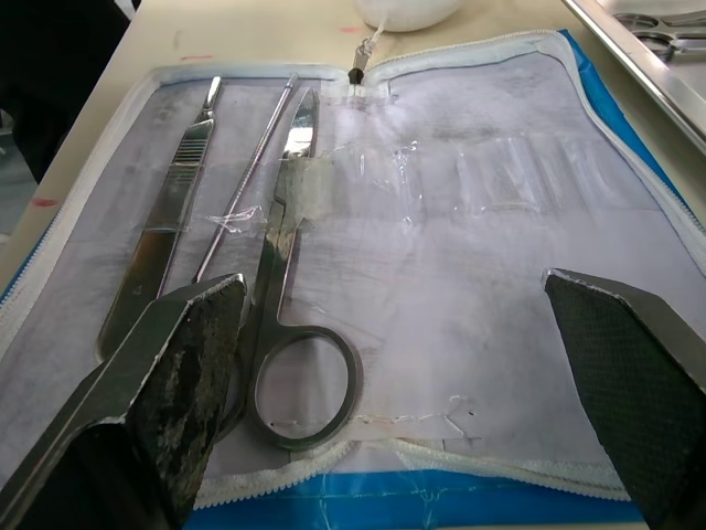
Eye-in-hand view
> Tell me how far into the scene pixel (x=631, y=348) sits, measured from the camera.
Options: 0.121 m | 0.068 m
0.068 m
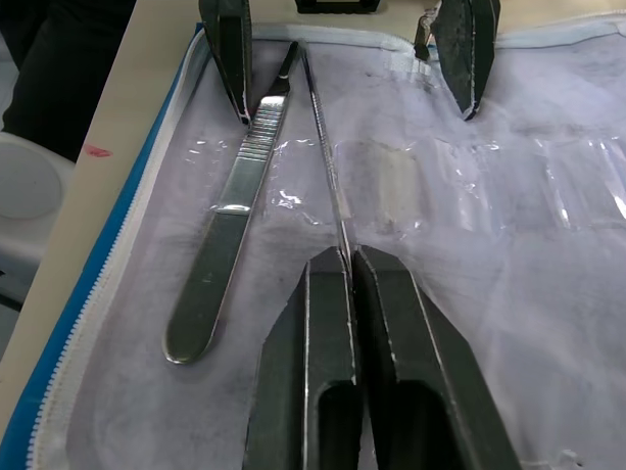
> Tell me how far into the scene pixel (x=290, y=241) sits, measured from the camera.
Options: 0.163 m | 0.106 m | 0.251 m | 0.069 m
0.106 m
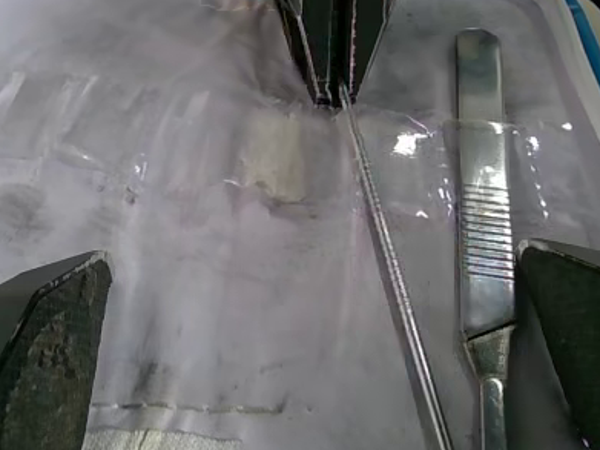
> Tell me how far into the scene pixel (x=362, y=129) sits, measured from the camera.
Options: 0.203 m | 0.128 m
0.128 m
